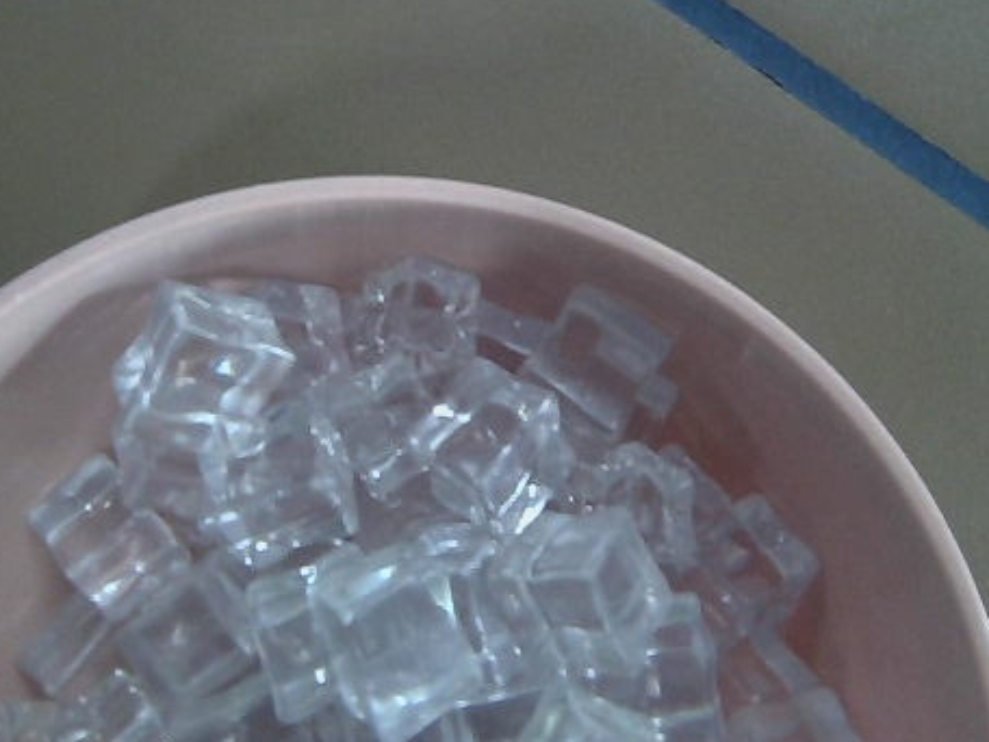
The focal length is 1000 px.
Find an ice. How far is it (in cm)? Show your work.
Location: (113, 552)
Edge pixels: (61, 485), (151, 591)
Apparent size = sqrt((151 - 61)^2 + (591 - 485)^2) = 139 px
Real size: about 3.0 cm
Depth = focal length * real size / apparent size = 1000 * 3.0 / 139 = 21.6 cm
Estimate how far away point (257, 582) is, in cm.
19.0
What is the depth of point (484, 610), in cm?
17.8
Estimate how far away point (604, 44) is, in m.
0.256
